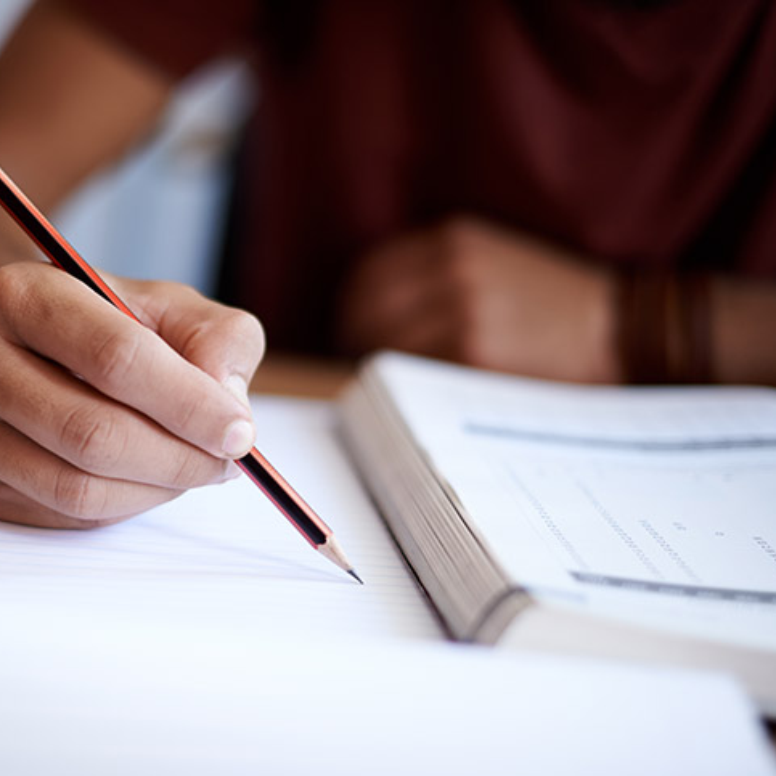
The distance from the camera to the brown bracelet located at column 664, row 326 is 57.7 centimetres.
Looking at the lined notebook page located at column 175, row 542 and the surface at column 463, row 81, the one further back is the surface at column 463, row 81.
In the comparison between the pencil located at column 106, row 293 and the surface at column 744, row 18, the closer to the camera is the pencil located at column 106, row 293.
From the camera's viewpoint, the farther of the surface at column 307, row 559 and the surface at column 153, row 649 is the surface at column 307, row 559.
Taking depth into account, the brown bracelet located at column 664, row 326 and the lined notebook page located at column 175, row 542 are 29.5 centimetres apart.
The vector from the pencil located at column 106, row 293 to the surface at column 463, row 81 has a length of 36.3 centimetres.
